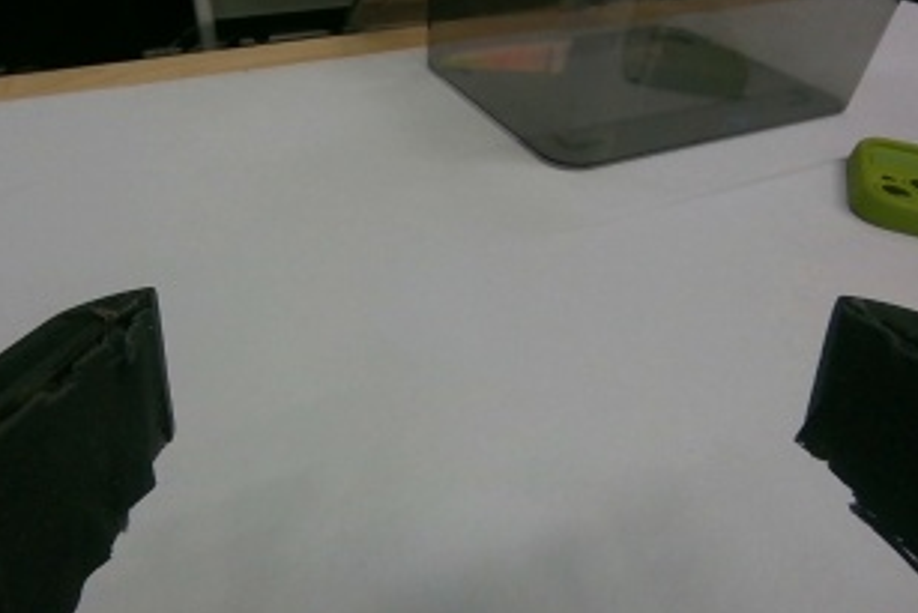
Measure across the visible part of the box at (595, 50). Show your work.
Actual size ≈ 25.6 cm
Opposite edges: (429, 50), (874, 50)
Apparent size = 874 − 429 = 445 px
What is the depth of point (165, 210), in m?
0.281
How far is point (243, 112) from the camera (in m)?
0.360
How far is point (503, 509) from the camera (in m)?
0.177
